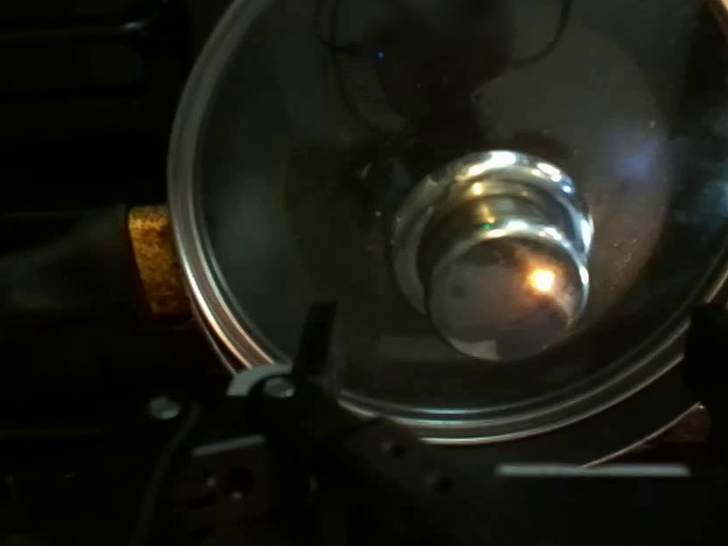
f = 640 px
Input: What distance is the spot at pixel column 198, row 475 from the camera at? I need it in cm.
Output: Somewhere near 11.0 cm.
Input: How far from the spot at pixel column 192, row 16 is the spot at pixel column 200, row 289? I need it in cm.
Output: It comes to 11.2 cm.
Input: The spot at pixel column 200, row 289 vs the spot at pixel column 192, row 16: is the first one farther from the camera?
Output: nope
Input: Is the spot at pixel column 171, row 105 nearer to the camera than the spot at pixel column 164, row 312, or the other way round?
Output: Going with the spot at pixel column 164, row 312.
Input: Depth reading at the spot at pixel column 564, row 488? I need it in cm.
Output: 9.3 cm or so.
